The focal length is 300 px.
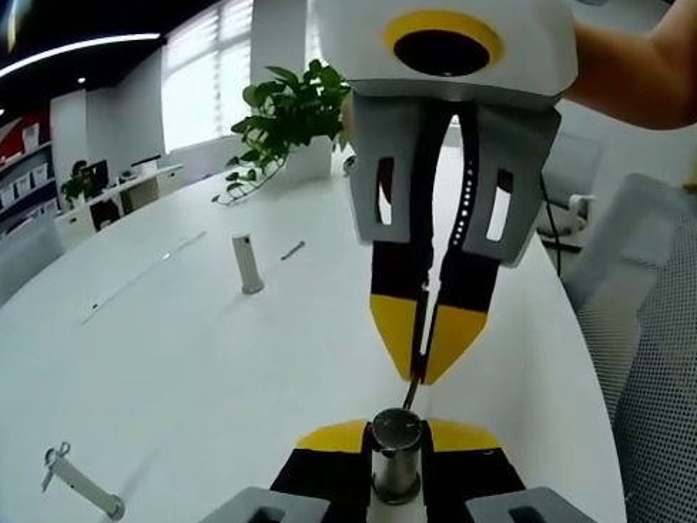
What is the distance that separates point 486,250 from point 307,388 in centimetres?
15.3

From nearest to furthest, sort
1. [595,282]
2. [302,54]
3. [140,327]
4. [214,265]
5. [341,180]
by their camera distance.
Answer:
[595,282] → [140,327] → [214,265] → [341,180] → [302,54]

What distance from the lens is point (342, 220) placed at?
1.649 ft

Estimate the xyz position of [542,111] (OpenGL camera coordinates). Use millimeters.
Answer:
(65, 55, -80)

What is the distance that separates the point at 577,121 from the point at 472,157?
91.61 inches

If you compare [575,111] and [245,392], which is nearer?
[245,392]

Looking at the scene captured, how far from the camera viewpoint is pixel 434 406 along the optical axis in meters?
0.17

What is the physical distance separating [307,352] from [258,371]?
0.04 meters

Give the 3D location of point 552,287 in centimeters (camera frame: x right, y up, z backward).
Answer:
(22.3, -2.5, -27.6)

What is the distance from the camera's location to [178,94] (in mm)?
2954

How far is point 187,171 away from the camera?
3.30 m

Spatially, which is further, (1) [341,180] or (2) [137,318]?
(1) [341,180]

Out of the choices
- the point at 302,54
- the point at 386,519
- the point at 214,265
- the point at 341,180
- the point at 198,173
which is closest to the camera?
the point at 386,519

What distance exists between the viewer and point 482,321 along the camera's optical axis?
108 millimetres

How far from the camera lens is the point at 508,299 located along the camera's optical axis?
26.3 centimetres

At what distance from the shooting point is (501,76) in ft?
0.21

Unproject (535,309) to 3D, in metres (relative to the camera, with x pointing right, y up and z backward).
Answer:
(0.177, -0.044, -0.245)

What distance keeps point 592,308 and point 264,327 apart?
32.9cm

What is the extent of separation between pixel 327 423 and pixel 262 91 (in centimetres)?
82.0

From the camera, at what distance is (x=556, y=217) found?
4.210ft

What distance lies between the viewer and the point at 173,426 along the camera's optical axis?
0.16 meters

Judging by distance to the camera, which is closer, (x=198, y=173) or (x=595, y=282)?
(x=595, y=282)

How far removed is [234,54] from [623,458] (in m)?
3.65
